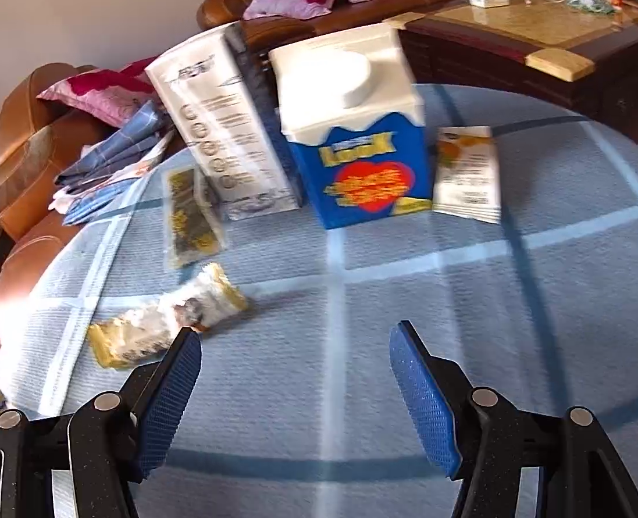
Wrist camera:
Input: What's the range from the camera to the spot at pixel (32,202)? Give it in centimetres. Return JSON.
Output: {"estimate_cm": 91.1}
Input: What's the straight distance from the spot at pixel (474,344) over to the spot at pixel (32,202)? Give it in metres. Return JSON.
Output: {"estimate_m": 1.291}
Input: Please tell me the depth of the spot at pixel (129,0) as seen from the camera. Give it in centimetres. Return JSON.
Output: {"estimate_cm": 166.3}
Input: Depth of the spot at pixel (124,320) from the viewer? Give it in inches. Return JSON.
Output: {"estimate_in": 7.5}
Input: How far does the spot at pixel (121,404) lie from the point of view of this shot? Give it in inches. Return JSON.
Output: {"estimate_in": 2.8}
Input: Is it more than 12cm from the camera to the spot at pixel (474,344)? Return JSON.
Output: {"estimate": true}
